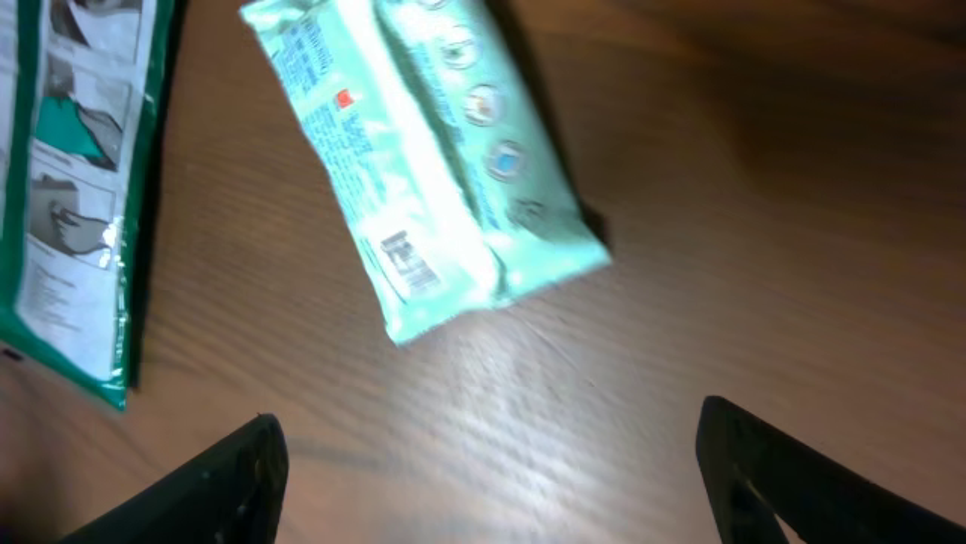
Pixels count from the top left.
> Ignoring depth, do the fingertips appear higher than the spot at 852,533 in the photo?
yes
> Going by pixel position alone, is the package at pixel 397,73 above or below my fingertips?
above
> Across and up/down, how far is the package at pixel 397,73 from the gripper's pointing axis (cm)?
2.6cm to the left, 6.4cm up
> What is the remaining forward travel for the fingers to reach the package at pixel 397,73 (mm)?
93mm
